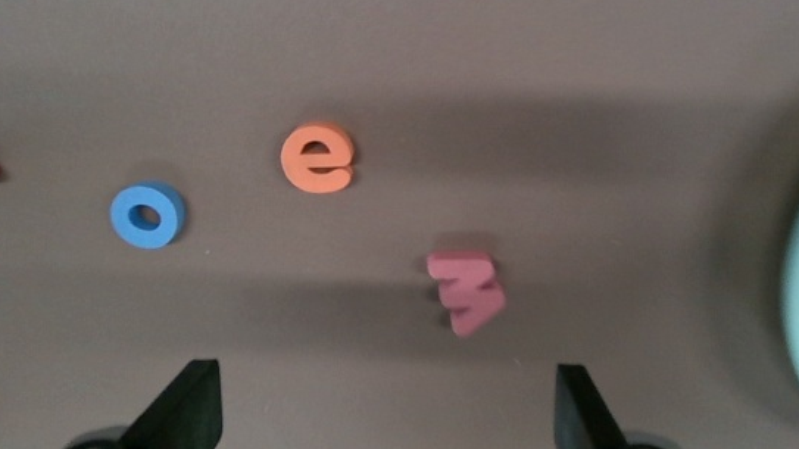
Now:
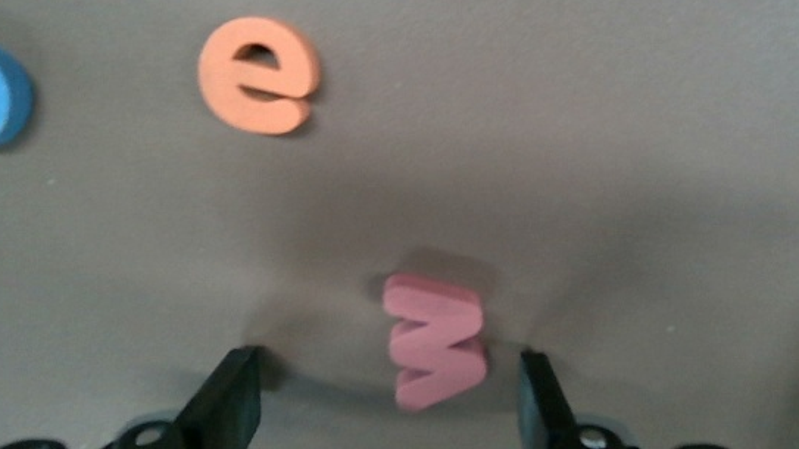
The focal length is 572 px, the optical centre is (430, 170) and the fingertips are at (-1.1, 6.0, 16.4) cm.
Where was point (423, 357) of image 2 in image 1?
[462, 299]
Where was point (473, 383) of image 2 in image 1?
[499, 309]
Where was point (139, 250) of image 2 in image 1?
[270, 279]
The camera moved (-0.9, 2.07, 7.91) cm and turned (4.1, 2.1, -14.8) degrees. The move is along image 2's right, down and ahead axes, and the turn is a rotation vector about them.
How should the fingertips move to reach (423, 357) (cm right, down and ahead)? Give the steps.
Same point in image 1: (462, 299)
Lens distortion: small
Corrected for the turn = (462, 299) rotated by (-4.1, -2.1, 14.8) degrees = (402, 344)
Shift in x = 402 − 423 = -21 px
Pixels from centre = 402 − 430 = -28 px
Depth = (focal length × move right − pixels from centre × move ahead) / shift = (572 × (-0.9) − (-28) × 7.91) / (-21) = (-514.8 − (-221.48)) / (-21) = -293.32 / (-21) = 14.0 cm
Right of the camera = (x − centre x) × depth / focal length = (423 − 430) × 14.0 / 572 = -0.2 cm
Down from the camera = (y − centre y) × depth / focal length = (357 − 170) × 14.0 / 572 = 4.6 cm
From the fingertips = (right, down, depth) − fingertips = (-0.2, 4.6, 14.0) − (-1.1, 6.0, 16.4) = (0.9, -1.4, -2.4) cm
Would the fingertips close on that exact spot? maybe
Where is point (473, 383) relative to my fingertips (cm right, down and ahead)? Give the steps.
Same point in image 1: (499, 309)
Lens distortion: small
Corrected for the turn = (499, 309) rotated by (-4.1, -2.1, 14.8) degrees = (436, 363)
Shift in x = 436 − 473 = -37 px
Pixels from centre = 436 − 430 = 6 px
Depth = (focal length × move right − pixels from centre × move ahead) / shift = (572 × (-0.9) − 6 × 7.91) / (-37) = (-514.8 − 47.46) / (-37) = -562.26 / (-37) = 15.2 cm
Right of the camera = (x − centre x) × depth / focal length = (473 − 430) × 15.2 / 572 = 1.1 cm
Down from the camera = (y − centre y) × depth / focal length = (383 − 170) × 15.2 / 572 = 5.7 cm
From the fingertips = (right, down, depth) − fingertips = (1.1, 5.7, 15.2) − (-1.1, 6.0, 16.4) = (2.2, -0.3, -1.2) cm
Would the fingertips close on that exact spot? maybe
